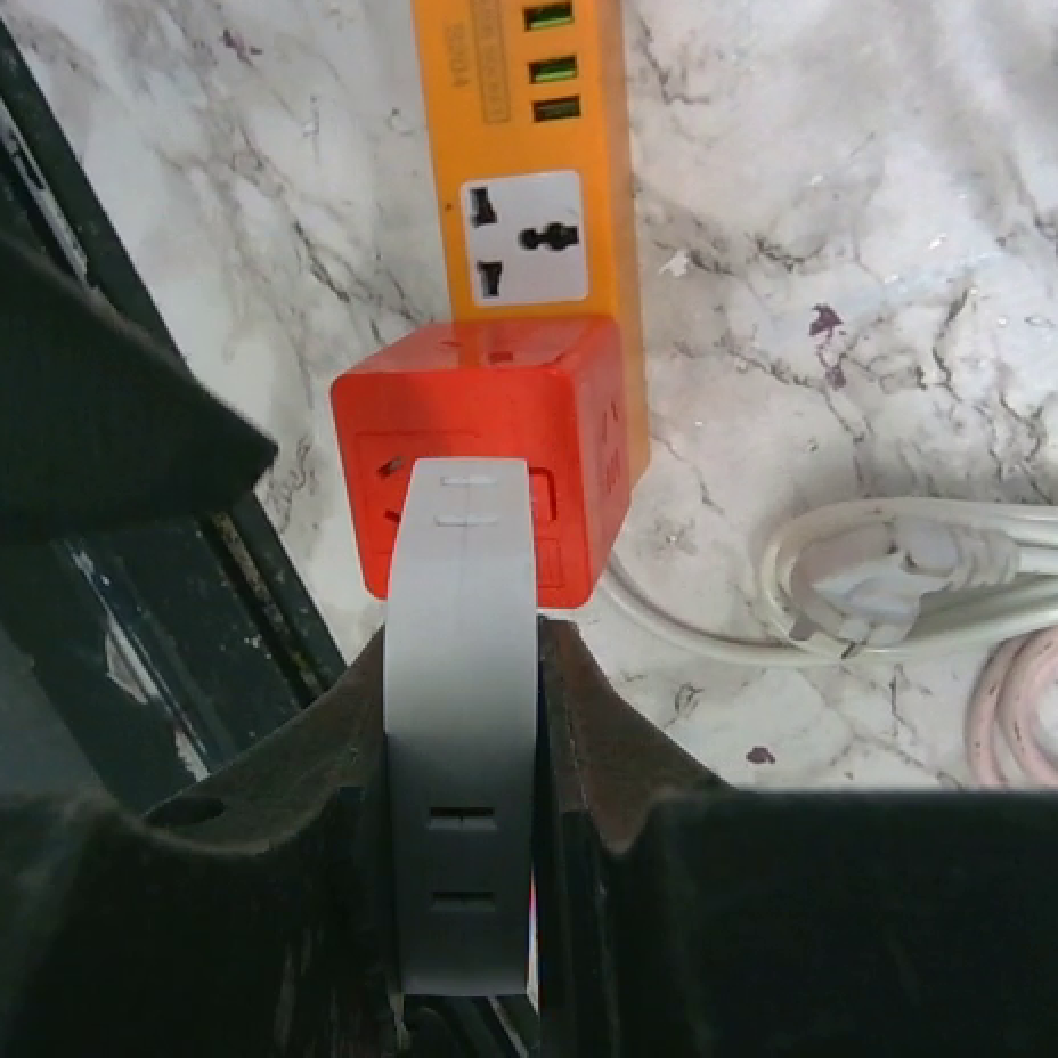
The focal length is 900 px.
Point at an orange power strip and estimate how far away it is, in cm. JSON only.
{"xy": [516, 37], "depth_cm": 22.4}
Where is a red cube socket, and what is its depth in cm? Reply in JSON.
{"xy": [516, 386], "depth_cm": 19.6}
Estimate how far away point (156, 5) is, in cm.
28.1
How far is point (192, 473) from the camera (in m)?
0.120
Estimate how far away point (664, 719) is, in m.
0.322
